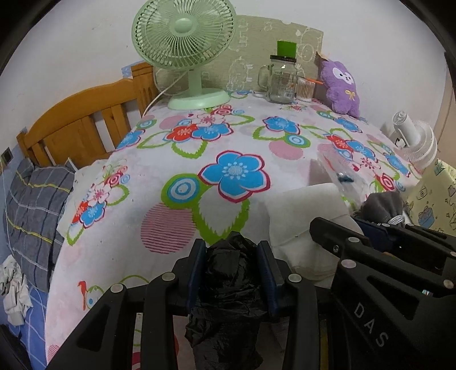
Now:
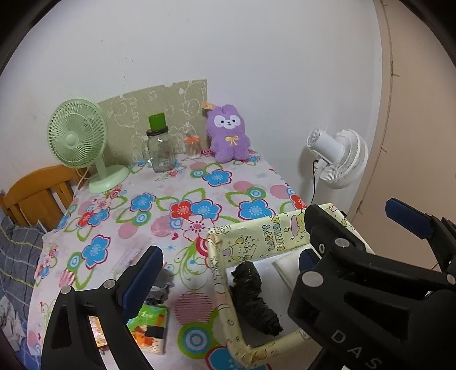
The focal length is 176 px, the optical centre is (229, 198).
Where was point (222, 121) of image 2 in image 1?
[341, 74]
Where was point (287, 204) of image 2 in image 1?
[410, 166]
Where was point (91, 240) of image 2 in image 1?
[215, 156]
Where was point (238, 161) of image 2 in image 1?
[352, 117]
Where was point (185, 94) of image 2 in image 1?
[302, 38]
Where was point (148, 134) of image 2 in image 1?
[274, 57]
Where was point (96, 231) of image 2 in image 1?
[220, 146]
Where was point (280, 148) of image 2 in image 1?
[367, 118]
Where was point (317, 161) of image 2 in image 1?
[398, 140]
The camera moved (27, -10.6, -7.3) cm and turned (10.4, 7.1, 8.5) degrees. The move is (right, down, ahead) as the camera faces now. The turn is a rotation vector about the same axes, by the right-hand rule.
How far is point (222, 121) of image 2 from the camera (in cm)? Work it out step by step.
In image 1: (341, 74)
Lens distortion: too large to triangulate
Depth by eye ≈ 54.9 cm
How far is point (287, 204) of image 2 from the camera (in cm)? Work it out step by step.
In image 1: (410, 166)
Lens distortion: too large to triangulate
Depth by eye ≈ 39.4 cm
